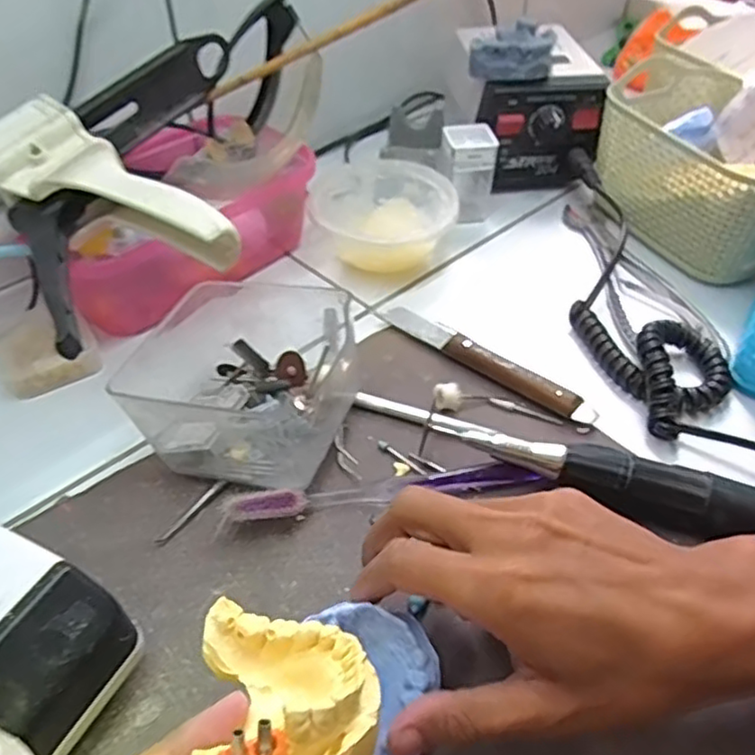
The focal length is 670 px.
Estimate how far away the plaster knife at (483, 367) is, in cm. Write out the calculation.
Opposite edges: (381, 311), (594, 422)
Physical size across the line of sight ≈ 14.8 cm
Size in pixels = √((594 - 381)² + (422 - 311)²) = 240 px
Depth = focal length × physical size / size in pixels = 670 × 14.8 / 240 = 41.3 cm
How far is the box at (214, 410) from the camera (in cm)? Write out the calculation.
Opposite edges: (107, 384), (356, 384)
Physical size across the line of sight ≈ 13.3 cm
Size in pixels = 356 - 107 = 249 px
Depth = focal length × physical size / size in pixels = 670 × 13.3 / 249 = 35.8 cm
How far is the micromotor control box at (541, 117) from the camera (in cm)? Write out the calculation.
Opposite edges: (554, 54), (554, 188)
Physical size across the line of sight ≈ 11.0 cm
Size in pixels = 188 - 54 = 134 px
Depth = focal length × physical size / size in pixels = 670 × 11.0 / 134 = 55.0 cm
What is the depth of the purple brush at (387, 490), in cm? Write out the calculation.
Opposite edges: (221, 511), (536, 473)
Physical size across the line of sight ≈ 16.2 cm
Size in pixels = √((536 - 221)² + (511 - 473)²) = 317 px
Depth = focal length × physical size / size in pixels = 670 × 16.2 / 317 = 34.2 cm
